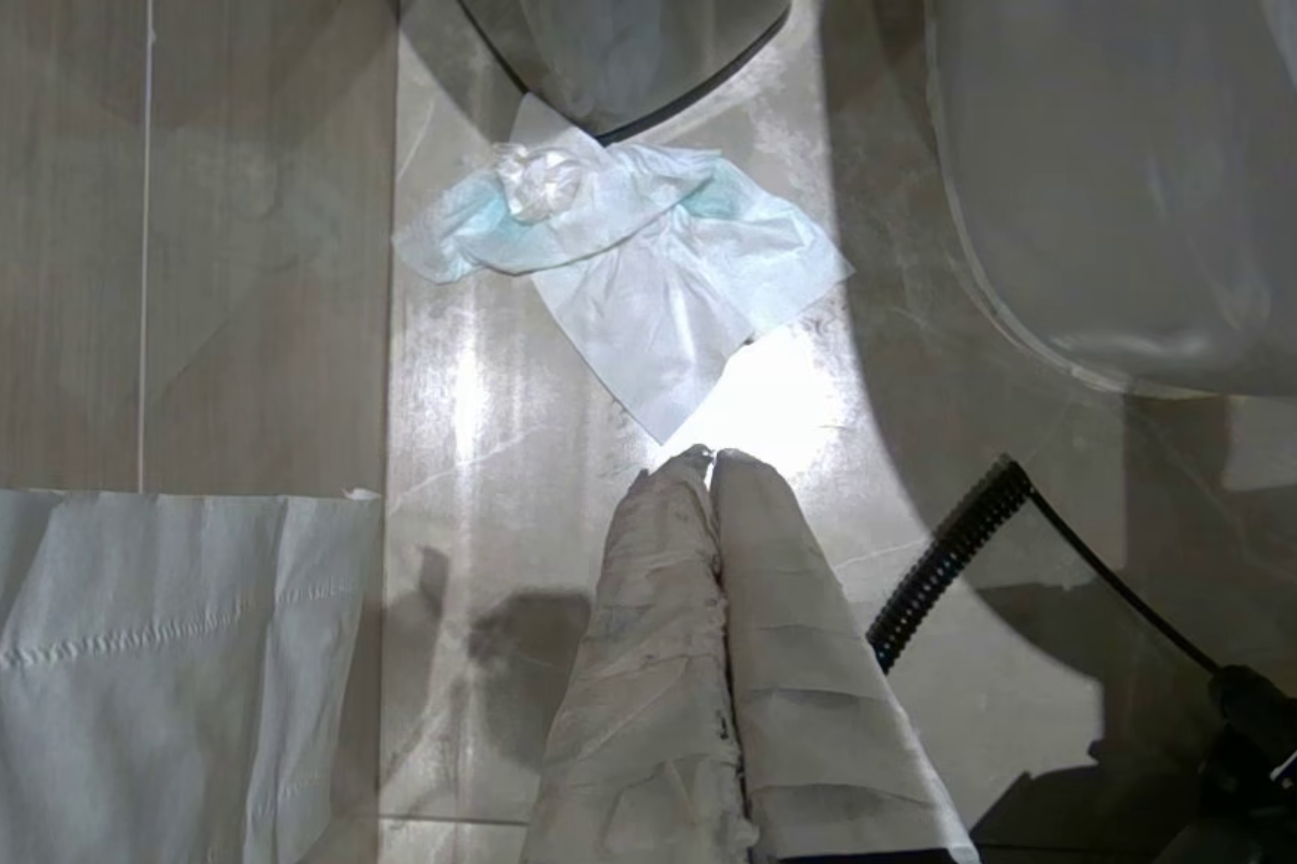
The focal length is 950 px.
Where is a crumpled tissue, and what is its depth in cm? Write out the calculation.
Pixel: (626, 250)
Edge pixels: (494, 161), (750, 340)
Apparent size = sqrt((750 - 494)^2 + (340 - 161)^2) = 312 px
True size: about 19.5 cm
Depth = focal length * true size / apparent size = 950 * 19.5 / 312 = 59.4 cm
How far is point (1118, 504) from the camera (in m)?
0.59
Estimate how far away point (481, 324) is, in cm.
60.6
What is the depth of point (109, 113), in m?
0.30
